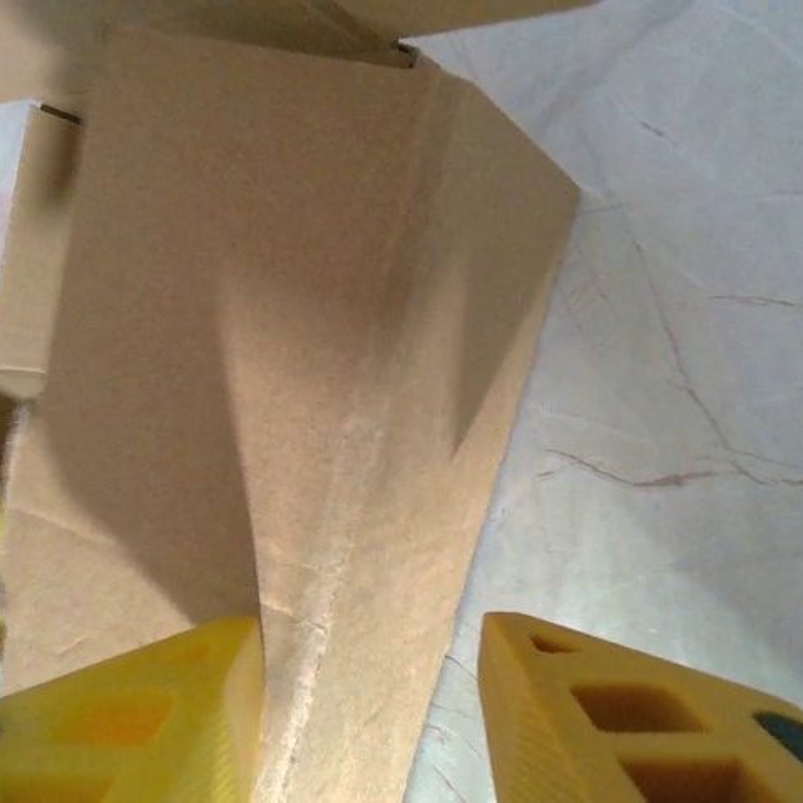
**Work out how far left or right the box seen at (305, 238) is from the claw. Answer in mm.**
left by 8

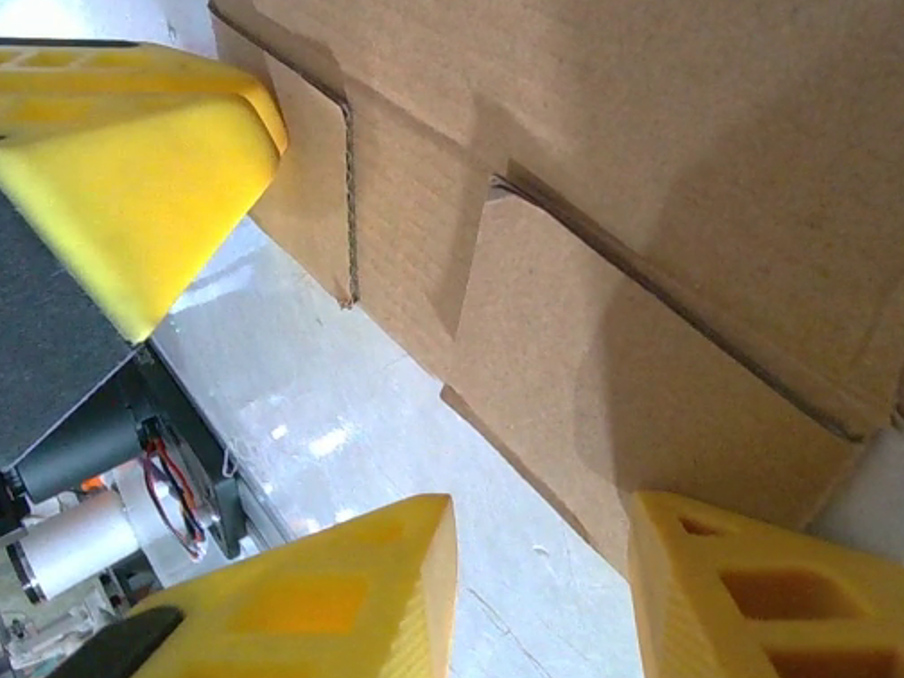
**Work out how far left or right the cardboard seen at (799, 65) is from the claw. Answer in mm.**
right by 21

